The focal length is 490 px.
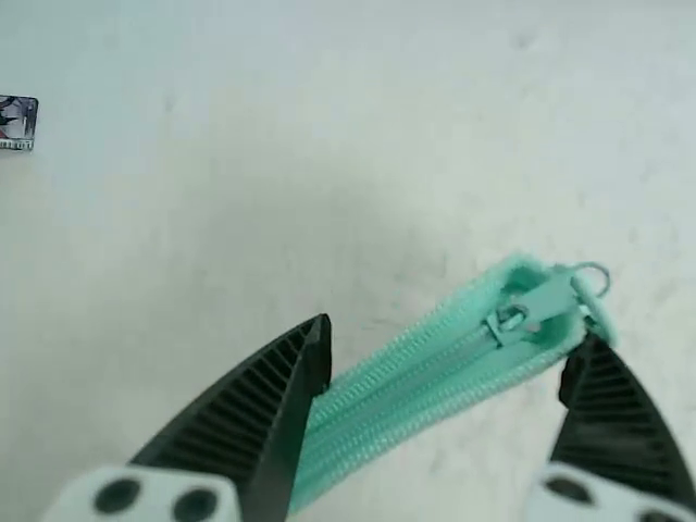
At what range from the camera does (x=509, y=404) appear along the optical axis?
30.5 centimetres

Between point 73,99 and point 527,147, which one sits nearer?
point 527,147

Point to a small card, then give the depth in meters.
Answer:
(16, 123), 0.417 meters

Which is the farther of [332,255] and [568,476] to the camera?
[332,255]

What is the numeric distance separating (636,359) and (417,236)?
0.154 meters

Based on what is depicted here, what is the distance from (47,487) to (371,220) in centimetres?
30.0

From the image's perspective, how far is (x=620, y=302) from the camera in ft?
1.009

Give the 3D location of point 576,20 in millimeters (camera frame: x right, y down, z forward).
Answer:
(154, -170, 347)

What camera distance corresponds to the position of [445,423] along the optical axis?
12.16 inches

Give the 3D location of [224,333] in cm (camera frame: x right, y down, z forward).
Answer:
(-9.5, 5.1, 34.7)

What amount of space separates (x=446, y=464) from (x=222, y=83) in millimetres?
323

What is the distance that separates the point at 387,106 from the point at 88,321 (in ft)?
0.900

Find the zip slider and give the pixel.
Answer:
(533, 300)

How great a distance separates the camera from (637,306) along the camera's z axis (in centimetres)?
30.6

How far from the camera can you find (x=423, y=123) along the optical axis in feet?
1.157

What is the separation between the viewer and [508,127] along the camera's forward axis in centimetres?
34.1

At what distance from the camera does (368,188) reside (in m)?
0.350

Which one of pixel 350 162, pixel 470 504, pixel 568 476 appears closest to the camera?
pixel 568 476

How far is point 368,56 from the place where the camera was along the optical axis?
371mm
